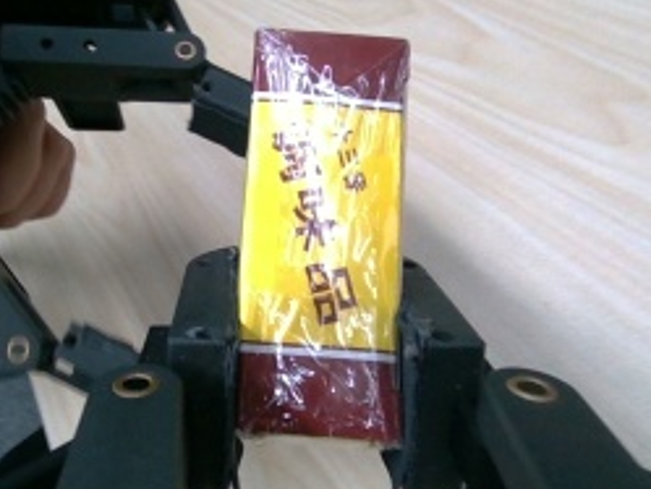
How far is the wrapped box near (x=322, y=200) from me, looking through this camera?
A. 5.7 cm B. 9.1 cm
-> B.
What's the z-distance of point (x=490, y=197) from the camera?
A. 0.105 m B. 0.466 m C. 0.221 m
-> C.
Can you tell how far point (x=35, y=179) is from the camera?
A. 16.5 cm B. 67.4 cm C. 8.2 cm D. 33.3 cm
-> A.
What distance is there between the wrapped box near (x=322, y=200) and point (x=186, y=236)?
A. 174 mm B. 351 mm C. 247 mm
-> A.
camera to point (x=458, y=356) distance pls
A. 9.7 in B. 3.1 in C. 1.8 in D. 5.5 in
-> B.
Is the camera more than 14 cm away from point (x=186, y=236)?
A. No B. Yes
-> B.
